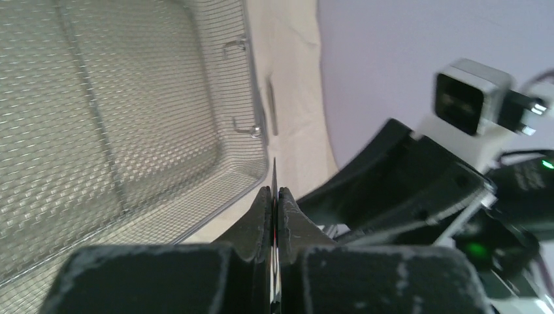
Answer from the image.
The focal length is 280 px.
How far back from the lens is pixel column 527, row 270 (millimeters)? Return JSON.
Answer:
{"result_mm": 246}
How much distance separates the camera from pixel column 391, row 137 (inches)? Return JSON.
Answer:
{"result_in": 8.6}
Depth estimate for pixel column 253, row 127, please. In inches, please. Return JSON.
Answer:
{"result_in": 14.5}
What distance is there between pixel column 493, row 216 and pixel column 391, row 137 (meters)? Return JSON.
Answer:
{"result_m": 0.111}
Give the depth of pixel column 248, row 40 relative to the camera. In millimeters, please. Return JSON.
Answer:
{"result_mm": 338}
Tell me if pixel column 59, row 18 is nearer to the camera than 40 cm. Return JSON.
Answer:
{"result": true}
